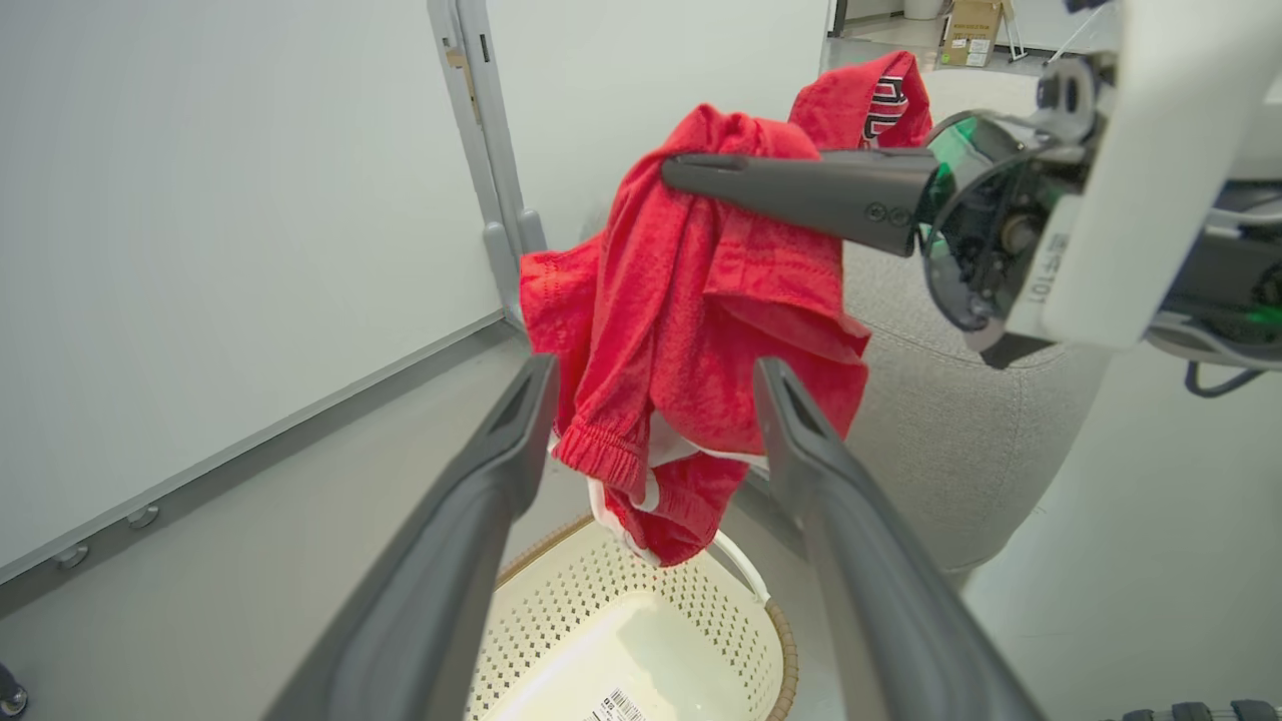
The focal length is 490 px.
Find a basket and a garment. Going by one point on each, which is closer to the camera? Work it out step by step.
Basket: at (622, 620), depth ≈ 52.5 cm
Garment: at (701, 299), depth ≈ 16.9 cm
Compare the depths: 16.9 < 52.5
Closer: garment
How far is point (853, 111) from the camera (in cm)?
42.4
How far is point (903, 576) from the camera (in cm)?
6.2
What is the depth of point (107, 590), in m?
0.57
